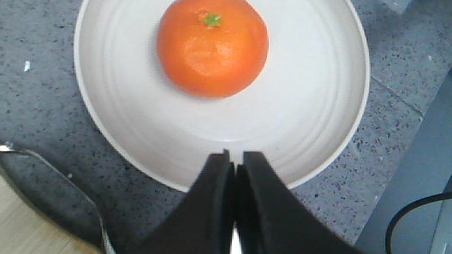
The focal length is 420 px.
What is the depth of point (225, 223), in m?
0.093
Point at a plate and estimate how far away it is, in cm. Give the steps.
Pixel: (298, 115)
Edge pixels: (74, 58), (367, 51)
Apparent size = sqrt((367 - 74)^2 + (58 - 51)^2) = 293 px
Actual size: about 19.8 cm
Depth = focal length * actual size / apparent size = 420 * 19.8 / 293 = 28.4 cm
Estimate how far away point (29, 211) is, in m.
0.234
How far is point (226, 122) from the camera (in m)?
0.290
